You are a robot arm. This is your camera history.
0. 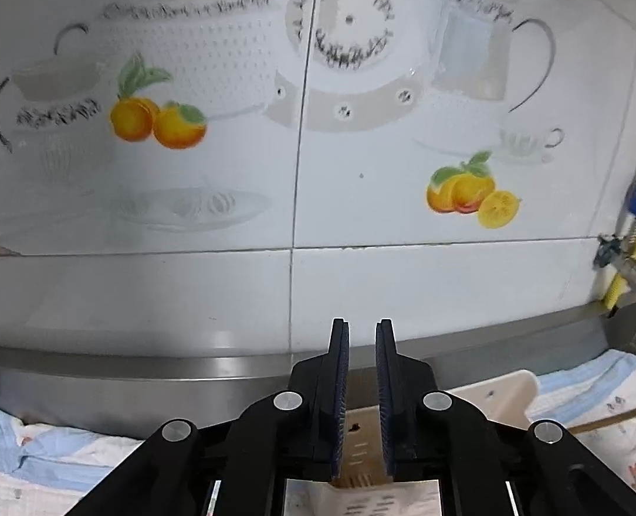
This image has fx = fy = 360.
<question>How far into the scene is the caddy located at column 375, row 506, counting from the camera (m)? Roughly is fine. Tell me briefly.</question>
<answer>I'd estimate 0.22 m.</answer>
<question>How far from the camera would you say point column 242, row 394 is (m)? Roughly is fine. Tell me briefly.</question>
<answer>0.30 m.</answer>
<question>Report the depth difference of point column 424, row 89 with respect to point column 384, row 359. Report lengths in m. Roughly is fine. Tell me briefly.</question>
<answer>0.12 m farther.</answer>
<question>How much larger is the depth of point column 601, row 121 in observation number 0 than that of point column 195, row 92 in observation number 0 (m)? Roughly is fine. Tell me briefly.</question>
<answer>by 0.06 m</answer>
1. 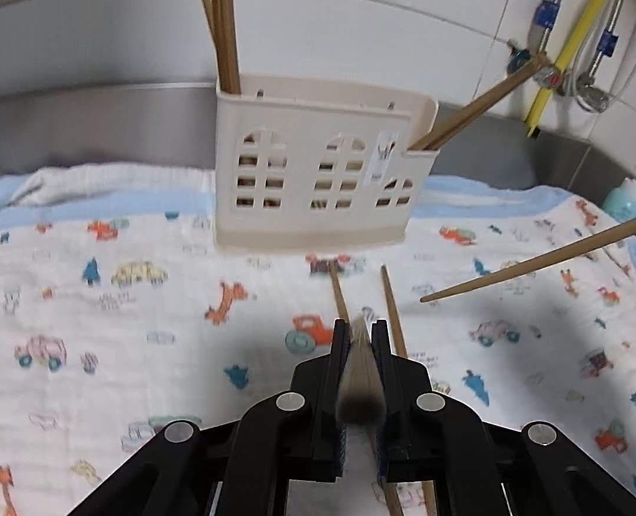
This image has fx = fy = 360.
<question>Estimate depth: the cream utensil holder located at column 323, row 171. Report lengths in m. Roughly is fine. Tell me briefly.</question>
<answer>0.28 m from the camera.</answer>
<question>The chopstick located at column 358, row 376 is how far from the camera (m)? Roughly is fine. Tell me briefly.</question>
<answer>That's 0.09 m.</answer>
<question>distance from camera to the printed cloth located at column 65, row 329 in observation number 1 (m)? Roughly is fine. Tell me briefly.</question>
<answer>The printed cloth located at column 65, row 329 in observation number 1 sits about 0.22 m away.</answer>
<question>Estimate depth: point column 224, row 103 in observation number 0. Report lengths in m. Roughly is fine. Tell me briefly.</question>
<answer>0.20 m or so.</answer>
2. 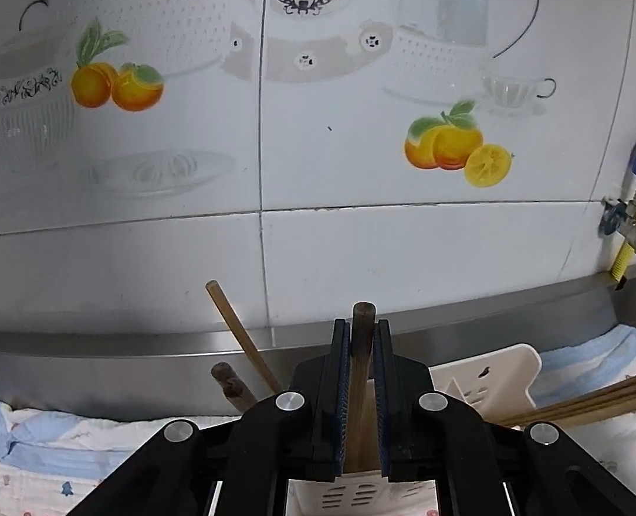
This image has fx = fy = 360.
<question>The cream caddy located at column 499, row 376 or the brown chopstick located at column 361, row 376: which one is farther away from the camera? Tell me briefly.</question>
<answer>The cream caddy lies farther out.</answer>
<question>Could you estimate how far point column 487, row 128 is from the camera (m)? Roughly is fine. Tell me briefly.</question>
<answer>Around 0.24 m.</answer>
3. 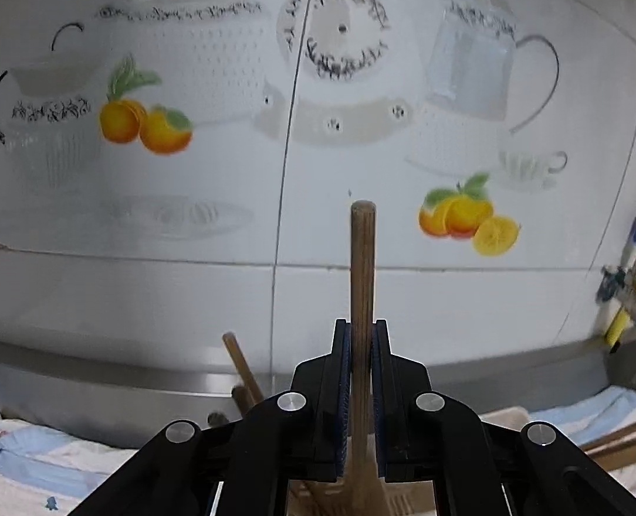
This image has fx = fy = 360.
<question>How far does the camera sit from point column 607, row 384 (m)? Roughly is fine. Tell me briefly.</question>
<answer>That's 0.42 m.</answer>
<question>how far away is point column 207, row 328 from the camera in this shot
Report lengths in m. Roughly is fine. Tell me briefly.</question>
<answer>Close to 0.28 m.</answer>
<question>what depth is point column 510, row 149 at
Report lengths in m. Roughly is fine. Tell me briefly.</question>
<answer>It's about 0.24 m away.</answer>
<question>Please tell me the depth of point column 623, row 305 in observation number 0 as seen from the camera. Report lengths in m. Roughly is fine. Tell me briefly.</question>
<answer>The depth is 0.40 m.</answer>
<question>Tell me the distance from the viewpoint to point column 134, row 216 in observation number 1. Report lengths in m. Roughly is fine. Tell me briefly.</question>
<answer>Maybe 0.33 m.</answer>
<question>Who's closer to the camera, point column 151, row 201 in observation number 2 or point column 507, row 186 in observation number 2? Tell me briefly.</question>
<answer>It looks like point column 151, row 201 in observation number 2 is nearer.</answer>
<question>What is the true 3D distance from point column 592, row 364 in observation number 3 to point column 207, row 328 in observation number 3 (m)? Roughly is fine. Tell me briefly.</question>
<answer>Best guess: 0.48 m.</answer>
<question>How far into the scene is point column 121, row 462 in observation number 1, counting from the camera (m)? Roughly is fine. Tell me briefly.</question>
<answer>I'd estimate 0.17 m.</answer>
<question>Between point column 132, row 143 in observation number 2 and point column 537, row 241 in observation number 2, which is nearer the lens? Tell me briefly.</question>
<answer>Pretty sure it's point column 132, row 143 in observation number 2.</answer>
